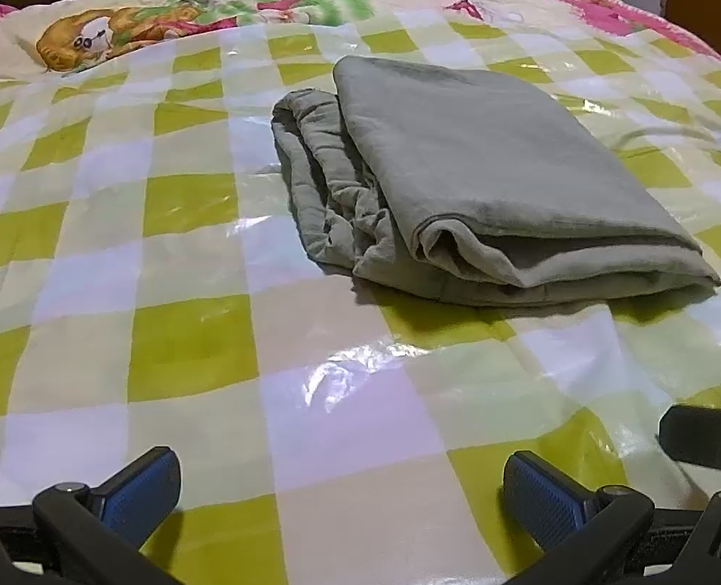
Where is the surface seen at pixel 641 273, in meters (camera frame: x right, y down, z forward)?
(0.142, -0.012, 0.246)

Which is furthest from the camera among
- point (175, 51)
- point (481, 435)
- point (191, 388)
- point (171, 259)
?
point (175, 51)

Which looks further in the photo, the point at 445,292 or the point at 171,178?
the point at 171,178

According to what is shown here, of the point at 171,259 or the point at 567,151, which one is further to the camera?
the point at 567,151

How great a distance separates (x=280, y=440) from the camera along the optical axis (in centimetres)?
18.2

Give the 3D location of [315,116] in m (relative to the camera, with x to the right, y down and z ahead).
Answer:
(-0.028, -0.110, 0.324)

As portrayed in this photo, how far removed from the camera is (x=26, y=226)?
0.286 metres

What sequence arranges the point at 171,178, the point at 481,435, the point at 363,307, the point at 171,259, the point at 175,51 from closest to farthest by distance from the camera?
the point at 481,435, the point at 363,307, the point at 171,259, the point at 171,178, the point at 175,51

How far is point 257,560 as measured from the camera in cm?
13.8

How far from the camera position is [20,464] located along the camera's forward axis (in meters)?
0.168

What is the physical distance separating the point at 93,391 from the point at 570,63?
22.09 inches

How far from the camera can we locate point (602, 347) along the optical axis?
21.5cm

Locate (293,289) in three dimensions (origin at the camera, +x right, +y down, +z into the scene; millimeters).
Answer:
(-31, -2, 248)

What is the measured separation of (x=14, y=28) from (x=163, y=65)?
46.1 cm

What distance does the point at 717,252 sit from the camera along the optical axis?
0.925ft

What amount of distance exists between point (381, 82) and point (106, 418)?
0.857 ft

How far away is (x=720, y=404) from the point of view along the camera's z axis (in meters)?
0.186

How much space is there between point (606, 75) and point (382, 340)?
46.6 centimetres

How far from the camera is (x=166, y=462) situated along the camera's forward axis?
5.05 inches

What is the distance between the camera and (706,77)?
580 millimetres

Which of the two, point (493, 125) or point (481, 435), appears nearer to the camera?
point (481, 435)

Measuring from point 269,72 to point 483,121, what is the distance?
25.6 centimetres

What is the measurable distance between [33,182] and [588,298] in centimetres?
35.9
